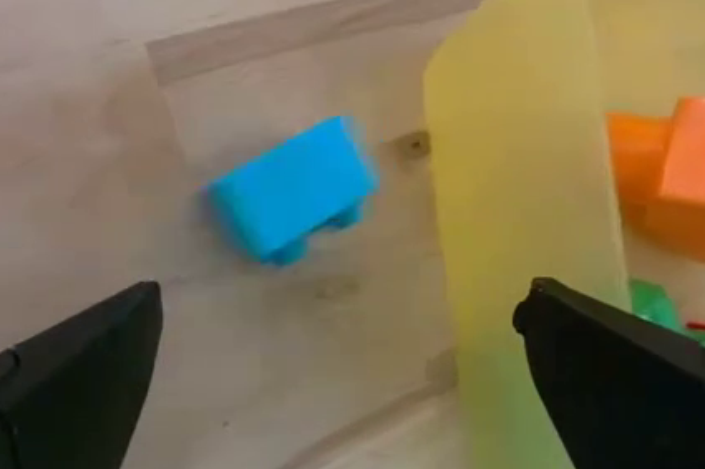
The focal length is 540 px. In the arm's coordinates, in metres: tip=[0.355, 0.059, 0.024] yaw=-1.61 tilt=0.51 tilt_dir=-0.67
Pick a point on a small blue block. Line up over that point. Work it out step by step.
Small blue block: at (291, 186)
Spot straight below the gripper: (284, 285)
Gap right in the image ≈ -0.009 m
Gap up in the image ≈ 0.024 m
Image right, in the arm's axes = (cos(yaw), sin(yaw)) = (cos(-1.61), sin(-1.61)) = (-0.039, -0.999)
Image up, in the arm's axes = (-sin(yaw), cos(yaw)) = (0.999, -0.039)
Move = gap right × image right + gap up × image up = -0.009 × (-0.039, -0.999) + 0.024 × (0.999, -0.039) = (0.024, 0.008) m
Goal = tip + move = (0.355, 0.059) + (0.024, 0.008) = (0.379, 0.067) m
Distance to move = √(0.024² + 0.008²) = 0.025 m
Lined up to begin with (within 0.02 m)? 0.025 ≥ 0.02, so no
